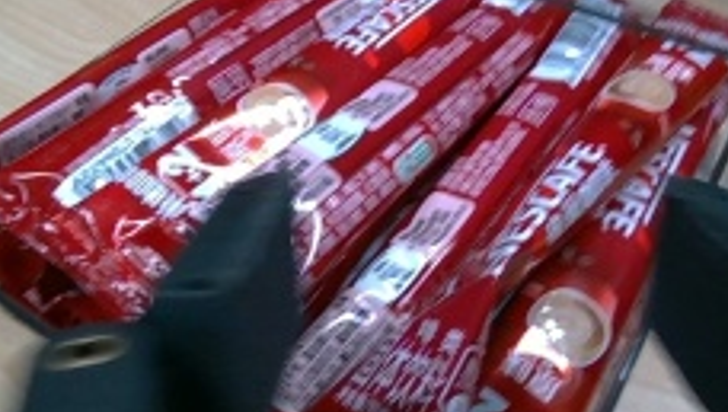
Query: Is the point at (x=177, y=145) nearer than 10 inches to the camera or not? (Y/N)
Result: Y
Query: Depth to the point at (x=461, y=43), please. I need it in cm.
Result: 16.2 centimeters
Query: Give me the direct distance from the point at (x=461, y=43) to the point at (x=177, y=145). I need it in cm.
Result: 6.9 centimeters
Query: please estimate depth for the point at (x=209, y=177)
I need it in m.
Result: 0.133 meters
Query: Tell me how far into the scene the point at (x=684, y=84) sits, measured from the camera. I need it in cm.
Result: 14.8 centimeters
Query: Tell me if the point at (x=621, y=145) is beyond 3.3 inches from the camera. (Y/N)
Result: Y
